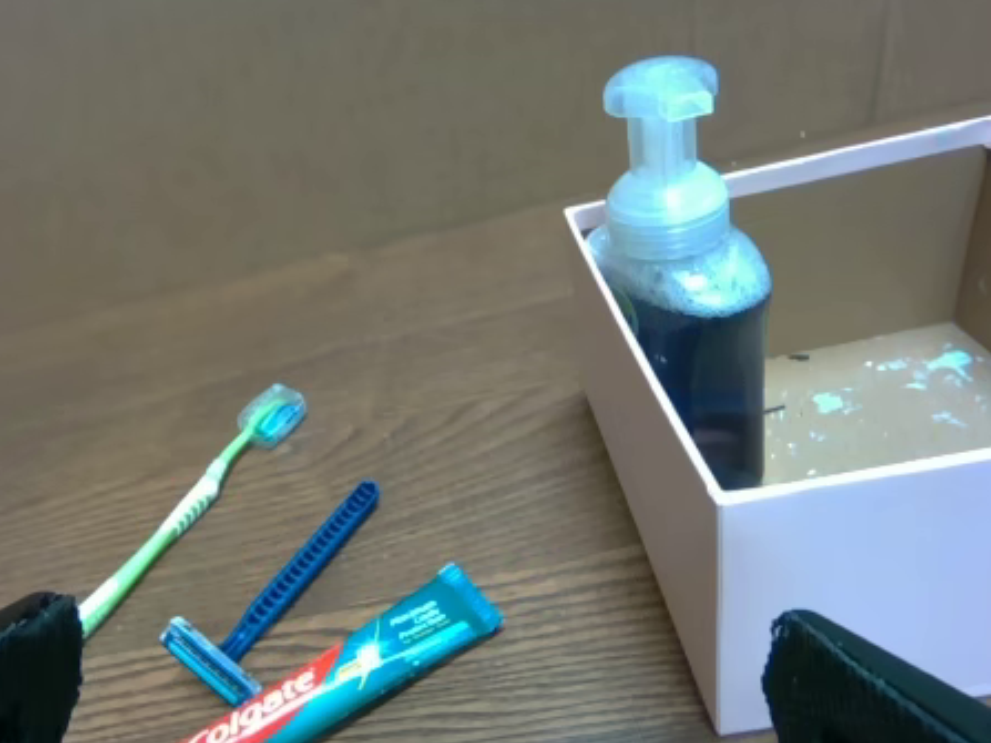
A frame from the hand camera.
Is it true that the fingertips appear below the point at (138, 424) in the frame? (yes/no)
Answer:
Yes
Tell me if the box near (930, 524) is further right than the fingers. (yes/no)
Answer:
Yes
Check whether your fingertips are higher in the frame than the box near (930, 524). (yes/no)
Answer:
No
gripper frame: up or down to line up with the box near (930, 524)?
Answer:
Down
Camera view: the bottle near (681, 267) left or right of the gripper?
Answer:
Right
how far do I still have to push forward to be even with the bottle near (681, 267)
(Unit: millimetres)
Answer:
168 mm
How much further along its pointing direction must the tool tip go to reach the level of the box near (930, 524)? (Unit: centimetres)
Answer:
7.1 cm
